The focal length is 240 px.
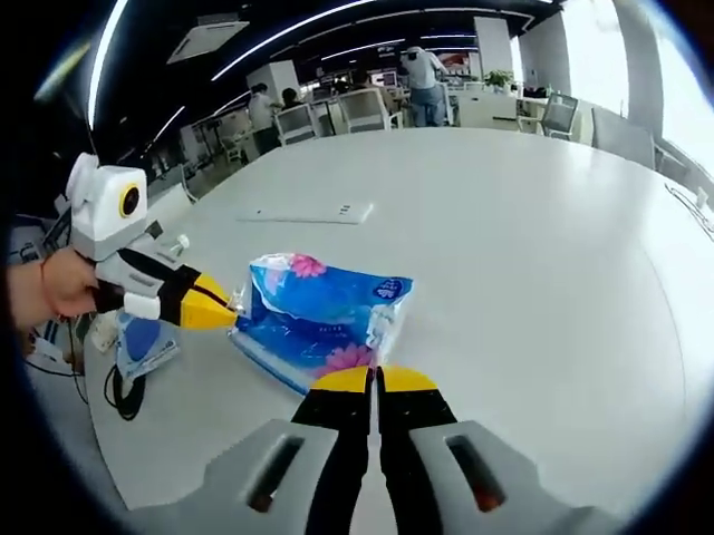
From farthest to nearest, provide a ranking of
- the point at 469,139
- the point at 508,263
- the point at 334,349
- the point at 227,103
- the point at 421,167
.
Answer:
the point at 227,103 > the point at 469,139 > the point at 421,167 > the point at 508,263 > the point at 334,349

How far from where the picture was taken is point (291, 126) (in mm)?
2412

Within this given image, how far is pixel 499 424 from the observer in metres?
0.111

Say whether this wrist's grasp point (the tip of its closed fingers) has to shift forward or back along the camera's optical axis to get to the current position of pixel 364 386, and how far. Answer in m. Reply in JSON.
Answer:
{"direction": "back", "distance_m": 0.042}

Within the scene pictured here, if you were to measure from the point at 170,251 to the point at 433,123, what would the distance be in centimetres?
259.3

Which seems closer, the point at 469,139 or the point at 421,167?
the point at 421,167

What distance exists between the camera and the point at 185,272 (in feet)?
0.503

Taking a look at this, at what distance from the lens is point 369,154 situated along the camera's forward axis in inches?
21.92

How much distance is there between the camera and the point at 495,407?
0.398 feet

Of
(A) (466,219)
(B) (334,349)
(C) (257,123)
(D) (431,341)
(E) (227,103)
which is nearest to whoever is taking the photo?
(B) (334,349)

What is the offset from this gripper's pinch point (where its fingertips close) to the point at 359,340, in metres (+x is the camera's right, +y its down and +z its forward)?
(-0.017, -0.007, 0.006)

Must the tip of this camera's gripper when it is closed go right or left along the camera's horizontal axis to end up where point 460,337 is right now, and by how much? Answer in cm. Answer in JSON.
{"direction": "right", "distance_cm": 6.1}

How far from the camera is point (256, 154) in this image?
11.609ft

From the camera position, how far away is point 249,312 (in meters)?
0.166

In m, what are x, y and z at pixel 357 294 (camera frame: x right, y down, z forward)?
(-0.008, 0.025, 0.167)

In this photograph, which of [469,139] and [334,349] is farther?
[469,139]

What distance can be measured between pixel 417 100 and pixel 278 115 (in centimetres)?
162.0

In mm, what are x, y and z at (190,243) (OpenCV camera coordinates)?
(-407, -37, 422)

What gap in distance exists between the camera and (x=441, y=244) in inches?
10.08

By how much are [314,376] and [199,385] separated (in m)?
0.155

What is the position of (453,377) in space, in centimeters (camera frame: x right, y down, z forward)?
(6.1, 8.5, 14.8)

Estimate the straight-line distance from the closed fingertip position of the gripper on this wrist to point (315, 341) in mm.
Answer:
50

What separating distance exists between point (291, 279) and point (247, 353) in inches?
2.89

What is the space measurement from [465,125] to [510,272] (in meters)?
2.799

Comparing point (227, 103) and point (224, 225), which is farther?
point (227, 103)

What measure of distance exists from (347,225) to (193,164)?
18.730 feet

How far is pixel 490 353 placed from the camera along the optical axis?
6.04 inches
